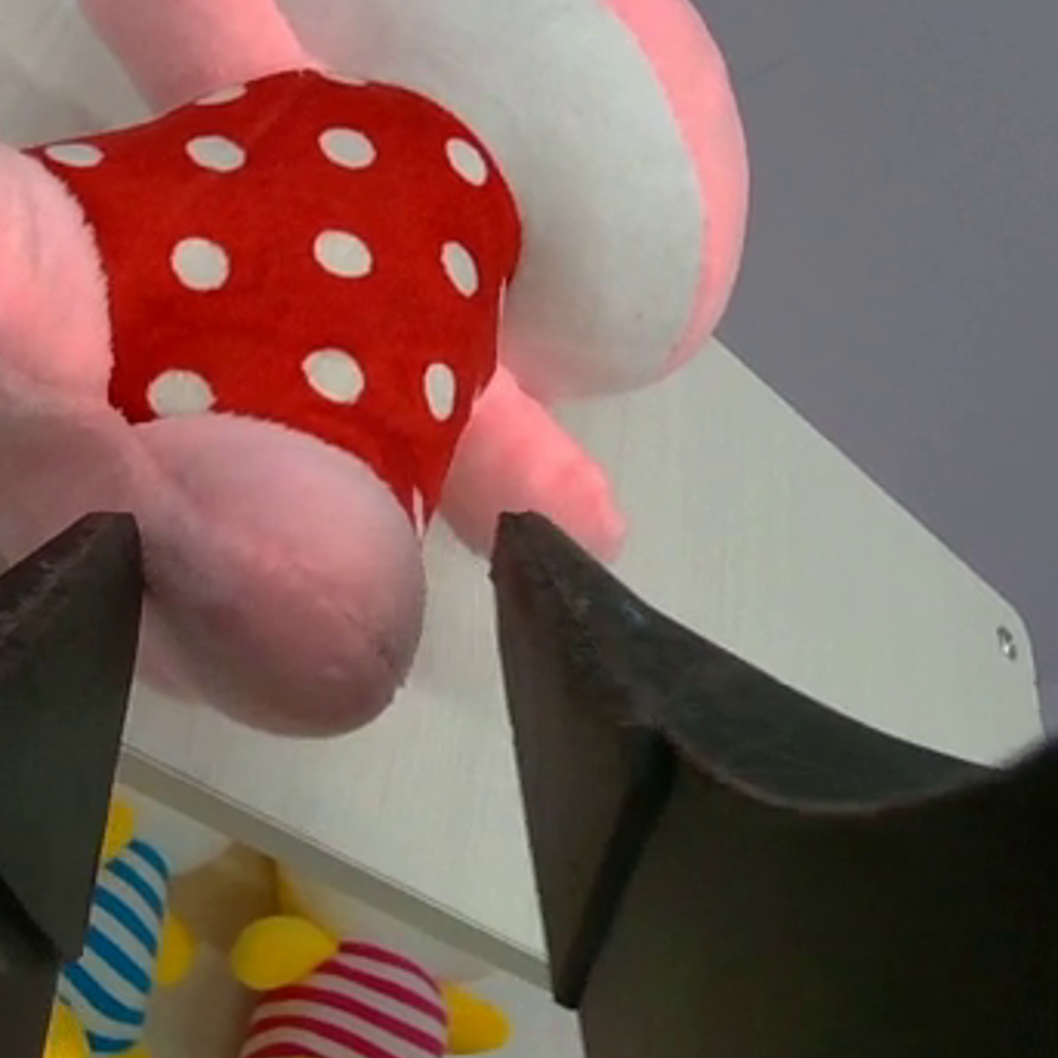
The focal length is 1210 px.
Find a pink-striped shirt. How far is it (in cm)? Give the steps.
Pixel: (371, 1019)
Edges: (260, 1002), (445, 1049)
Apparent size = sqrt((445 - 260)**2 + (1049 - 1002)**2) = 191 px
Physical size ~ 7.7 cm
Distance = focal length * physical size / apparent size = 1210 * 7.7 / 191 = 48.8 cm
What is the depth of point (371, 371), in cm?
16.1
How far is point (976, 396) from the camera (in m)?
0.661
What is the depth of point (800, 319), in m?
0.646
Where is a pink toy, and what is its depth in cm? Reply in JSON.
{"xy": [427, 202], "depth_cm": 17.9}
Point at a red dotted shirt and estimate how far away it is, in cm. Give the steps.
Pixel: (303, 232)
Edges: (66, 183), (496, 336)
Apparent size = sqrt((496 - 66)**2 + (336 - 183)**2) = 456 px
Physical size ~ 6.7 cm
Distance = focal length * physical size / apparent size = 1210 * 6.7 / 456 = 17.8 cm
